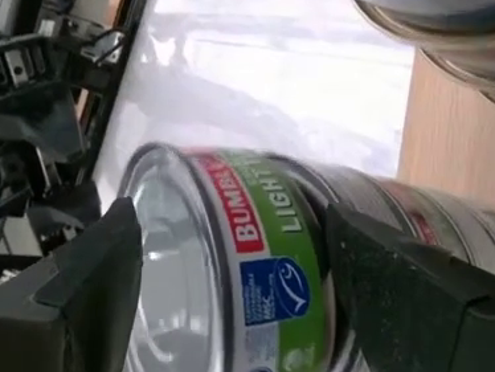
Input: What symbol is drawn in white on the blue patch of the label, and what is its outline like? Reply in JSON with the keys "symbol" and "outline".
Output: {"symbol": "fish", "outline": "simple curved line"}
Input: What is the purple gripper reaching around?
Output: The gripper is black; it's around a tin.
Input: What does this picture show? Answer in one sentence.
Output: A black two-jawed gripper is positioned around a labelled tin, with more tins nearby and a shiny white sheet and wood-coloured surface behind.
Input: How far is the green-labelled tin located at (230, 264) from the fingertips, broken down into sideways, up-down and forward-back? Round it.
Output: Looks like 0 cm to the left, 0 cm down and 2 cm back.
